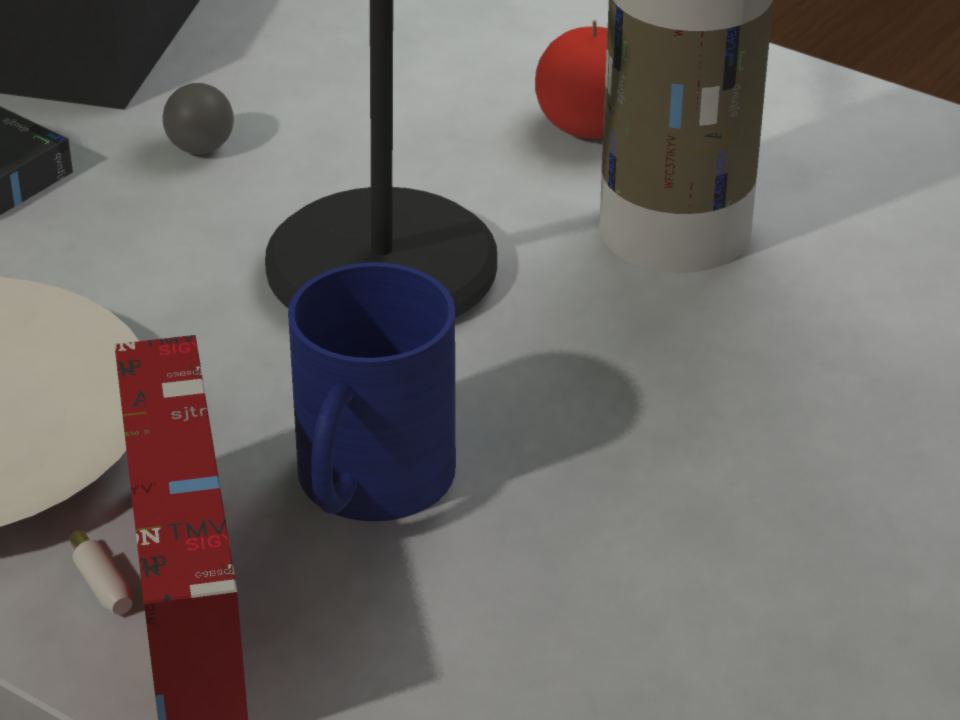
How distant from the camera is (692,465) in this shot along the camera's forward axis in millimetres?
1144

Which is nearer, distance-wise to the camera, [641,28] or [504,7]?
[641,28]

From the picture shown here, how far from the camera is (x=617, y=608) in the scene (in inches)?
41.84

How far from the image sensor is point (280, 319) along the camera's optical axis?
1.241m

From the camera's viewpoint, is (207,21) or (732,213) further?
(207,21)

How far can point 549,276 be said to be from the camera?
127.4 cm

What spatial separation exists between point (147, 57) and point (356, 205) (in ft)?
0.736

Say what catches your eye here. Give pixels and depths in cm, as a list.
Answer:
- box (181, 533): 96.7 cm
- mug (374, 403): 106.5 cm

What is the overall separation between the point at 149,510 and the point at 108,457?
14.3 cm

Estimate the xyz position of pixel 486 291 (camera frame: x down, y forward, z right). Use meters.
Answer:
(-0.038, 1.251, 0.004)

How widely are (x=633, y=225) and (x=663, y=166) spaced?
47 mm

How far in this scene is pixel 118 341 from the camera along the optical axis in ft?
3.905

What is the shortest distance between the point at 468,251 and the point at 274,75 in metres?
0.254

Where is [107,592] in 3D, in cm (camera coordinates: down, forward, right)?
(10.8, 105.1, -17.3)

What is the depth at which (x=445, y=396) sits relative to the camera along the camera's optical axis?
108.9 cm

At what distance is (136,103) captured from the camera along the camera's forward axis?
1.419 metres

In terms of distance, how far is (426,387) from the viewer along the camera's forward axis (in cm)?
107.2

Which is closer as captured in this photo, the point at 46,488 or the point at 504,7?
the point at 46,488
